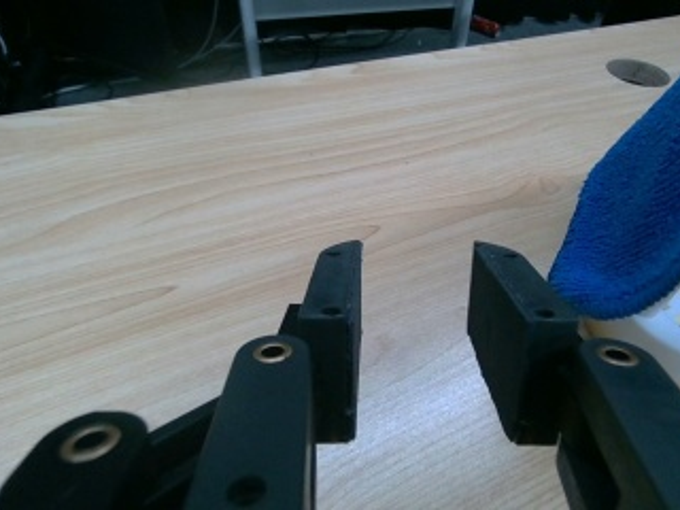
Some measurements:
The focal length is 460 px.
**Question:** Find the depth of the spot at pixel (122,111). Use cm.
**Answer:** about 30.6 cm

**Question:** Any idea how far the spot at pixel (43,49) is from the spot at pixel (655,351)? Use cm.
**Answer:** about 188.0 cm

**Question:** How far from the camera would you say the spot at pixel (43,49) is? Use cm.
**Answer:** about 154.4 cm

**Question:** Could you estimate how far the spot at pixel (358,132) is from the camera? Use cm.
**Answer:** about 29.0 cm

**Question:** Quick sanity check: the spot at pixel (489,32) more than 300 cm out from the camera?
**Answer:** no

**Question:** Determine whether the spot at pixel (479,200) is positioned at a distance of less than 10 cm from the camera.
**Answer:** no

